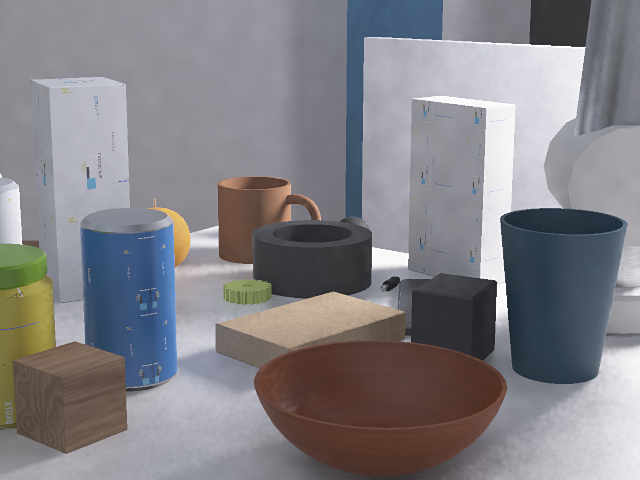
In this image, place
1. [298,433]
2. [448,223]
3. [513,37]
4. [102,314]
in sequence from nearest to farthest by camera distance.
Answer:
[298,433]
[102,314]
[448,223]
[513,37]

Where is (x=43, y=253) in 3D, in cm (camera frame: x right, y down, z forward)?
(-18.4, 0.9, 77.5)

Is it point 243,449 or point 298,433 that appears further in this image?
point 243,449

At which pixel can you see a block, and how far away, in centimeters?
(70,396), 72.3 centimeters

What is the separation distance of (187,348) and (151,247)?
0.141m

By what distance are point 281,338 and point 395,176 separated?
0.723 metres

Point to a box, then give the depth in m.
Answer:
(76, 167), 1.024 m

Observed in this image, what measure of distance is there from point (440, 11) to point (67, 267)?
2258mm

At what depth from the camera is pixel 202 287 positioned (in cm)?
109.7

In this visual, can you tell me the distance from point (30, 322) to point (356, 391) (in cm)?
21.9

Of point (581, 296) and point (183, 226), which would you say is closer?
point (581, 296)

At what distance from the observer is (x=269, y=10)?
3.609 meters

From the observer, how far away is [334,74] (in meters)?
3.646

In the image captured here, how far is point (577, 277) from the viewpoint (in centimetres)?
82.2

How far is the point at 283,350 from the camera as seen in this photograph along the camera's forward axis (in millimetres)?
856

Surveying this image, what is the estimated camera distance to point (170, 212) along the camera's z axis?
3.736ft

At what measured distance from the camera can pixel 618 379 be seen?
0.861 m

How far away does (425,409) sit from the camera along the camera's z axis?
2.519ft

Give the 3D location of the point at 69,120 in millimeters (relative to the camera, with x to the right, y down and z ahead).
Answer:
(-218, -104, 1013)
